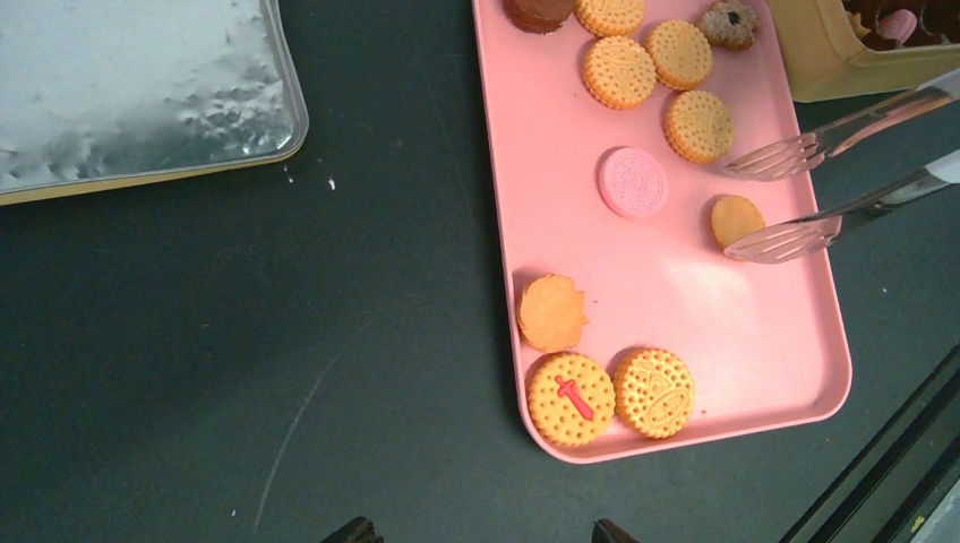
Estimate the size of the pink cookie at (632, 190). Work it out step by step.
Physical size ~ 4.4 cm
Endpoints: (632, 148), (632, 217)
Apparent size = 217 - 148 = 69 px
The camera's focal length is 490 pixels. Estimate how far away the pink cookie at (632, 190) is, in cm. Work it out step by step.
Depth = focal length * physical size / apparent size = 490 * 4.4 / 69 = 31.2 cm
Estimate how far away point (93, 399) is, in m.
0.214
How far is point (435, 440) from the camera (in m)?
0.247
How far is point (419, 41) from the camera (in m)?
0.285
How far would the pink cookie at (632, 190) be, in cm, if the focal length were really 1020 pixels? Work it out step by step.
Depth = focal length * physical size / apparent size = 1020 * 4.4 / 69 = 65.0 cm
